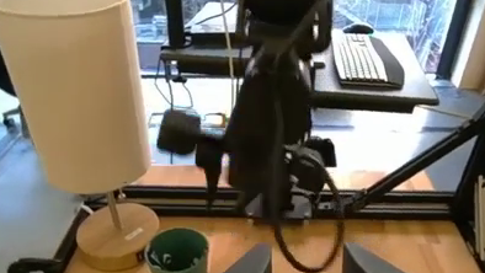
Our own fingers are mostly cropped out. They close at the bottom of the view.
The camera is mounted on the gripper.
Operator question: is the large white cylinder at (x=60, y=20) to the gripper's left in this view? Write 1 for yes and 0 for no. 1
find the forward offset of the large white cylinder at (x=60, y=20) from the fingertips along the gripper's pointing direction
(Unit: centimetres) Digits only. 35.2
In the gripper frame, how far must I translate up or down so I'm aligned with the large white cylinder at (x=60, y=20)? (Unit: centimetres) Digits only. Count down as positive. -8.4
